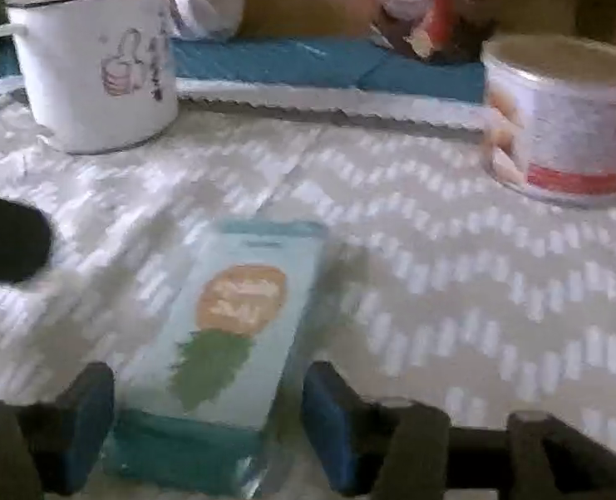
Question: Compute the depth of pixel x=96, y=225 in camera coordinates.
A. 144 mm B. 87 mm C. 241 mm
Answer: C

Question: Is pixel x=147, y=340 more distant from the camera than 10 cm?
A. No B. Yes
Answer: B

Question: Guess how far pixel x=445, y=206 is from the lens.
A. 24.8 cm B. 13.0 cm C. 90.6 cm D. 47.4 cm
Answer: A

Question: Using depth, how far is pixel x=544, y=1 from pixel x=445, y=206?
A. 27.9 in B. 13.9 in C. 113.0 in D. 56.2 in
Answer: B

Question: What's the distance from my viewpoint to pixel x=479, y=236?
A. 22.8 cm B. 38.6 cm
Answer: A

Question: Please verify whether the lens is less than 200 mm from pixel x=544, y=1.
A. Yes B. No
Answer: B

